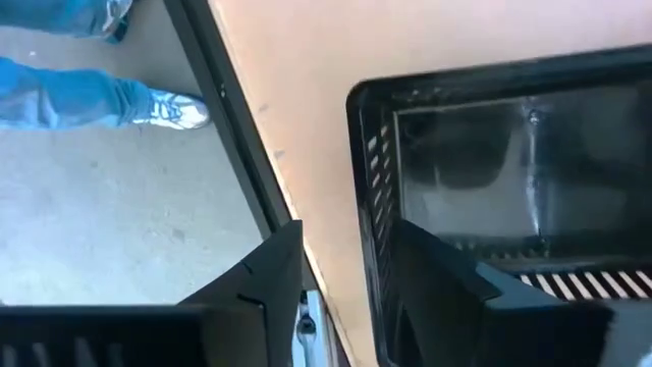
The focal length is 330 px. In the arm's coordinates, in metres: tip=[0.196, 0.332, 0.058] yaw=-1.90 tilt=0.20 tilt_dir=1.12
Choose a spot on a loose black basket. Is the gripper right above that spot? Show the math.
Loose black basket: pixel (479, 162)
Going straight down, the gripper lands at: (369, 183)
Offset right in the image ≈ 0.048 m
Offset up in the image ≈ 0.015 m
Image right, in the arm's axes = (cos(yaw), sin(yaw)) = (cos(-1.90), sin(-1.90)) = (-0.323, -0.946)
Image up, in the arm's axes = (-sin(yaw), cos(yaw)) = (0.946, -0.323)
Move = offset right × image right + offset up × image up = 0.048 × (-0.323, -0.946) + 0.015 × (0.946, -0.323) = (-0.001, -0.050) m
Target = tip + move = (0.196, 0.332) + (-0.001, -0.050) = (0.195, 0.282) m
Length of the move = √((-0.001)² + (-0.050)²) = 0.050 m
Lined up (within 0.02 m)? 0.050 ≥ 0.02, so no
